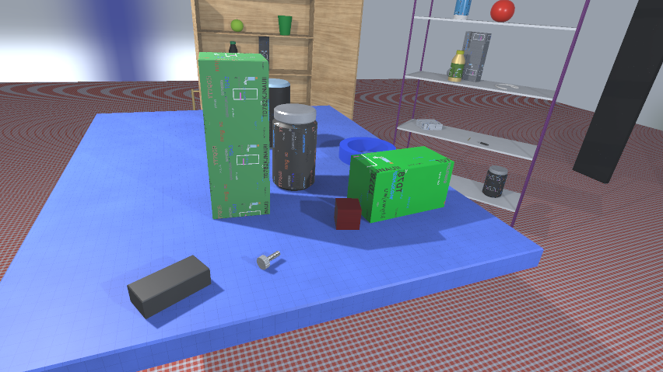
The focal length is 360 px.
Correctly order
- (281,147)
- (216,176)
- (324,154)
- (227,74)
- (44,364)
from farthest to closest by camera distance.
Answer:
(324,154), (281,147), (216,176), (227,74), (44,364)

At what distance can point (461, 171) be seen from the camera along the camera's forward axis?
2480 mm

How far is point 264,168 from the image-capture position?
0.450 metres

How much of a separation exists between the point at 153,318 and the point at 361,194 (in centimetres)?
27.9

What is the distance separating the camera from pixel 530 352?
45.79 inches

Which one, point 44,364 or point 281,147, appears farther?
point 281,147

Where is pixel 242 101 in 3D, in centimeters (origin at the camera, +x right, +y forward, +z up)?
(-10.0, 40.7, 9.5)

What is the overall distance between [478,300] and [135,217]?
49.90 inches

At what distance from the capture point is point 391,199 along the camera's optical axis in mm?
476

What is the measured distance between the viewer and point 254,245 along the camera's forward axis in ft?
1.374

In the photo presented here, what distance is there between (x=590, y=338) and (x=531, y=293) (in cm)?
23.1

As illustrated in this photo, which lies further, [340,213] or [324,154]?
[324,154]

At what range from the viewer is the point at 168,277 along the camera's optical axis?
0.331 m

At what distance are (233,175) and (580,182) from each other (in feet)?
8.745

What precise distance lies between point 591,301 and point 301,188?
1.411 metres

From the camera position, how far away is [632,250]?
173.9 cm

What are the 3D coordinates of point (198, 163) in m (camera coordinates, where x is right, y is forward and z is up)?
(-0.225, 0.614, 0.038)

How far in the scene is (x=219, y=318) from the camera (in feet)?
1.048

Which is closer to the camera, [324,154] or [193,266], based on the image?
[193,266]

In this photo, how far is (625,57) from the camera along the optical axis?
2252 mm

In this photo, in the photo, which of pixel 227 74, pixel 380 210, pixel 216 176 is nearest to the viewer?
pixel 227 74

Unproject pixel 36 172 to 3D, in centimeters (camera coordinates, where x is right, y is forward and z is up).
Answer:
(-167.4, 204.6, 7.6)

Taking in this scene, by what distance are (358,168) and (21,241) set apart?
167.1 cm
